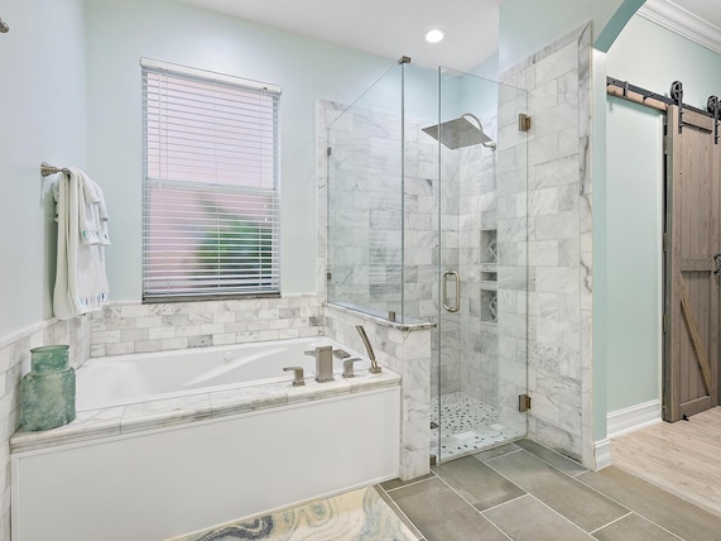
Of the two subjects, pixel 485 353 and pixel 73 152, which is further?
pixel 485 353

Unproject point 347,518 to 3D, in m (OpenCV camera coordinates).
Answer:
(-0.05, 1.09, 1.69)

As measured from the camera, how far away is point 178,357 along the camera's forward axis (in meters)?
2.57

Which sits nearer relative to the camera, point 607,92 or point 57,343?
point 57,343

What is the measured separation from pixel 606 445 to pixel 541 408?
0.38m

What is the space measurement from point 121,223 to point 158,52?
1165mm

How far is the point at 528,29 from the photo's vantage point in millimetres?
2437

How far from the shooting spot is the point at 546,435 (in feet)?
7.71

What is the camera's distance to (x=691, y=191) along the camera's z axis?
2.74m

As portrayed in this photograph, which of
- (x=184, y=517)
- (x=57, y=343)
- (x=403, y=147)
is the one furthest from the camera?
(x=403, y=147)

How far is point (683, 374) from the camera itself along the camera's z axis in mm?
2712

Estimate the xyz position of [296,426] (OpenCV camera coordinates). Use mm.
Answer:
(-299, 727, 1809)

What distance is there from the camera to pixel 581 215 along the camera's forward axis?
210cm

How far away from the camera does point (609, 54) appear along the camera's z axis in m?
2.48

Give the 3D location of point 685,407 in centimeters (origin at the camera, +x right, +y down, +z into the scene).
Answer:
(233, 98, 271)

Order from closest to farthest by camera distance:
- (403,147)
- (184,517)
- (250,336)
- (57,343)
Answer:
(184,517)
(57,343)
(403,147)
(250,336)

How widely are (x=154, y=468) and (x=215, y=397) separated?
0.33 meters

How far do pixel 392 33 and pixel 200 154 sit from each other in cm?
171

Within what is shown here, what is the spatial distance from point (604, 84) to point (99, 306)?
3010 millimetres

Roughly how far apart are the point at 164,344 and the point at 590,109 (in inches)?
117

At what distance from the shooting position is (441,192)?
7.73ft

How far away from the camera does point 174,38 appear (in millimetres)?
2650
